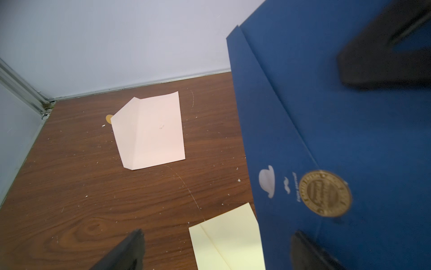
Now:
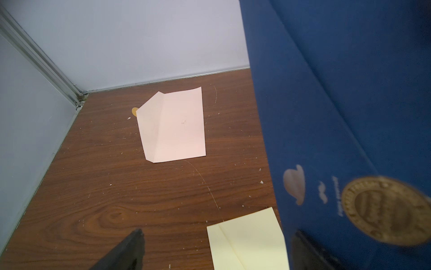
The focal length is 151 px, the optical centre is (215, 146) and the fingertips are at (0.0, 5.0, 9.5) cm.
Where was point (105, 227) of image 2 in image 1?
[82, 240]
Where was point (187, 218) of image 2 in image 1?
[169, 221]
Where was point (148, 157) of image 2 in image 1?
[126, 165]
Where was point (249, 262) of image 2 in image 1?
[230, 256]
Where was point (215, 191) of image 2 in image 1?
[195, 192]
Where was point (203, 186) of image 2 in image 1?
[183, 189]
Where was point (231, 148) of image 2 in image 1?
[209, 150]
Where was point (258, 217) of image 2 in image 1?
[236, 213]
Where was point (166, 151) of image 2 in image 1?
[144, 157]
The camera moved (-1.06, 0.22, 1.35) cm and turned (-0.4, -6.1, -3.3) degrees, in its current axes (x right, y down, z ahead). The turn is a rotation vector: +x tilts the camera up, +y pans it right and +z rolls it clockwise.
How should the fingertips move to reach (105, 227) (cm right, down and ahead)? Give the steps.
Match in image 1: (82, 240)
Lens distortion: small
With the camera's turn undone = (82, 240) rotated by (0.4, 6.1, 3.3) degrees = (104, 224)
Parallax in y = 224 - 227 = -3 px, too small to triangulate
Estimated depth ≈ 25.4 cm
Right of the camera ≈ -18.6 cm
Down from the camera ≈ 12.6 cm
From the fingertips = (right, down, depth) - fingertips = (-18.6, 12.6, 25.4) - (0.0, 5.0, 9.5) = (-18.6, 7.6, 15.9) cm
Between the fingers? no
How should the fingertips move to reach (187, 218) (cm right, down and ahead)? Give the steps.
Match in image 1: (169, 221)
Lens distortion: small
With the camera's turn undone = (169, 221) rotated by (0.4, 6.1, 3.3) degrees = (182, 215)
Parallax in x = 182 - 187 = -5 px, too small to triangulate
Estimated depth ≈ 25.1 cm
Right of the camera ≈ -4.7 cm
Down from the camera ≈ 11.1 cm
From the fingertips = (right, down, depth) - fingertips = (-4.7, 11.1, 25.1) - (0.0, 5.0, 9.5) = (-4.7, 6.1, 15.6) cm
Between the fingers? no
